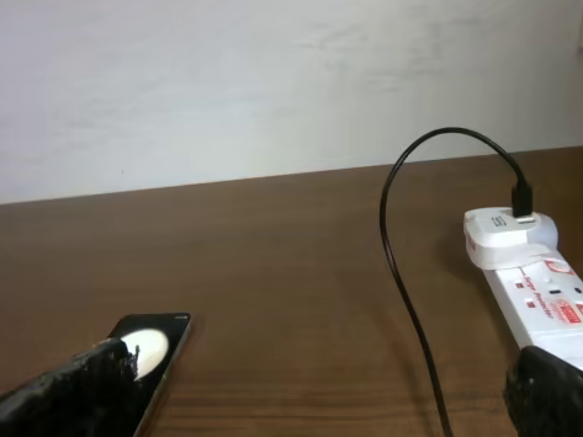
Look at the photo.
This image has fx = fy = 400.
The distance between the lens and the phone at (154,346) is 34 cm.
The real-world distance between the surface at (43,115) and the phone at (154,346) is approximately 47 cm.
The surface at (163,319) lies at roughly 38 cm from the camera.
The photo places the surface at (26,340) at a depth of 39 cm.
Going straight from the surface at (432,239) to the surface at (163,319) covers 28 cm.
